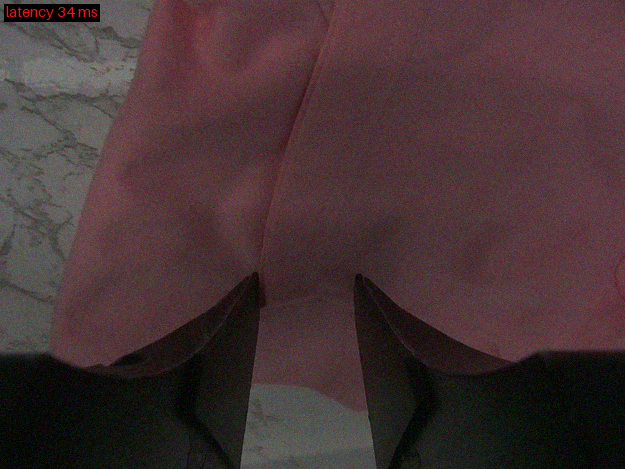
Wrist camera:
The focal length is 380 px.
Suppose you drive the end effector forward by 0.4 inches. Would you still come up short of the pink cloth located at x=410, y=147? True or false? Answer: True
